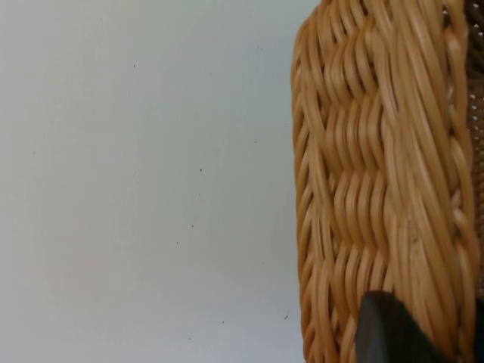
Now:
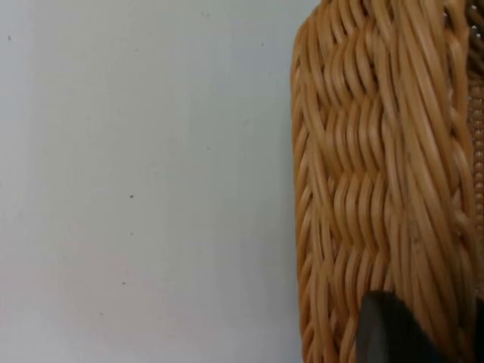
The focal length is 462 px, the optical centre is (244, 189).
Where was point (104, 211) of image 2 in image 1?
[182, 177]
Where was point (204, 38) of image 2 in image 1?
[255, 62]
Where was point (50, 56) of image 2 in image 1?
[152, 75]
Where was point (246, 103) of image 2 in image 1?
[285, 108]
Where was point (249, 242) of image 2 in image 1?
[284, 209]
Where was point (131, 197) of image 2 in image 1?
[200, 169]
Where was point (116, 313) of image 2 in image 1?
[187, 245]
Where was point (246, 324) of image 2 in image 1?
[280, 267]
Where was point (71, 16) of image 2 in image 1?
[165, 49]
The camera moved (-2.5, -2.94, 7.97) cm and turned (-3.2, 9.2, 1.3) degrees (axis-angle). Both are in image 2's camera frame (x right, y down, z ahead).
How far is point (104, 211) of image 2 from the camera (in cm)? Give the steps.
In image 1: (182, 177)
Lens distortion: small
Corrected for the turn = (182, 177) rotated by (3.2, -9.2, -1.3) degrees = (103, 153)
Shift in y = 153 - 211 = -58 px
Pixels from centre = 153 - 189 = -36 px
Depth = (focal length * move down - pixels from centre * move ahead) / shift = (462 * (-2.94) - (-36) * 7.97) / (-58) = (-1358.28 - (-286.92)) / (-58) = -1071.36 / (-58) = 18.5 cm
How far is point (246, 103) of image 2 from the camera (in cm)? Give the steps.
In image 1: (285, 108)
Lens distortion: small
Corrected for the turn = (285, 108) rotated by (3.2, -9.2, -1.3) degrees = (209, 81)
Shift in x = 209 - 246 = -37 px
Pixels from centre = 209 - 244 = -35 px
Depth = (focal length * move right - pixels from centre * move ahead) / shift = (462 * (-2.5) - (-35) * 7.97) / (-37) = (-1155 - (-278.95)) / (-37) = -876.05 / (-37) = 23.7 cm
